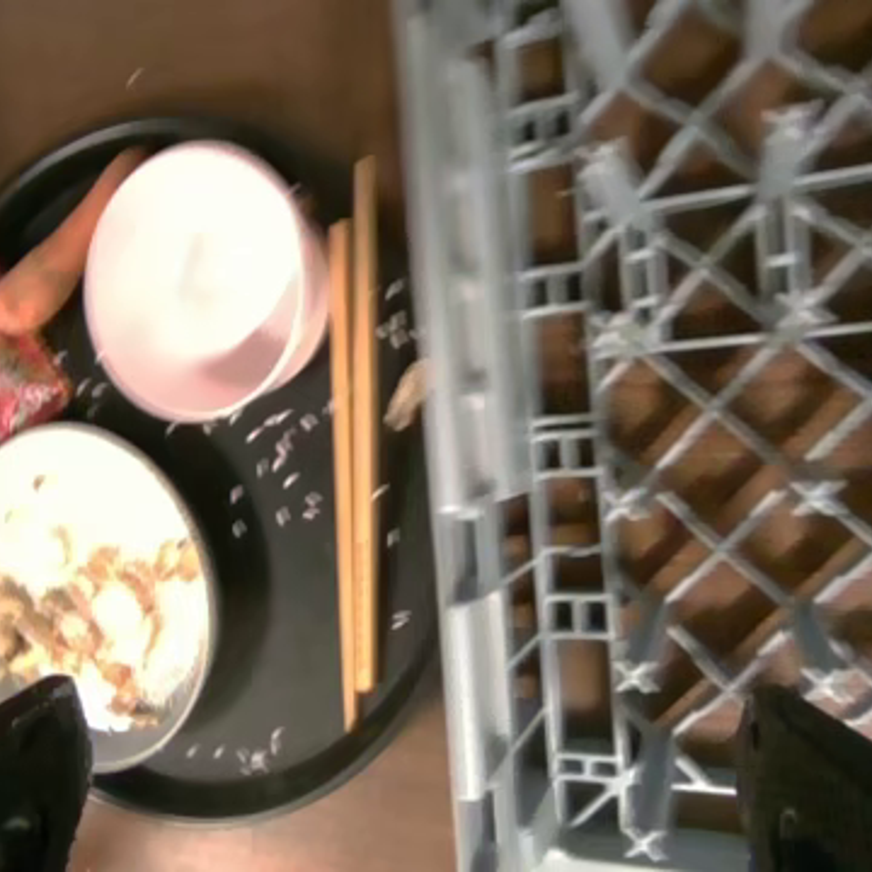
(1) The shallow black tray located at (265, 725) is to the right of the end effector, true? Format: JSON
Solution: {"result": false}
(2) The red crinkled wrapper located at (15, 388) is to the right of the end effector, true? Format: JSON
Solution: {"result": false}
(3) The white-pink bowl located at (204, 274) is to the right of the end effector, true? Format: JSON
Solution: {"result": false}
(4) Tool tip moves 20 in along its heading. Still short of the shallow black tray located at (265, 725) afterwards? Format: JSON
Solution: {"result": false}
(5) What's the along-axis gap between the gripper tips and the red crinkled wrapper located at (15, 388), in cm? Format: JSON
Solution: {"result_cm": 33.4}
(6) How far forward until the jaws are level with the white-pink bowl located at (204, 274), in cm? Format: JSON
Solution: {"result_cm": 32.4}
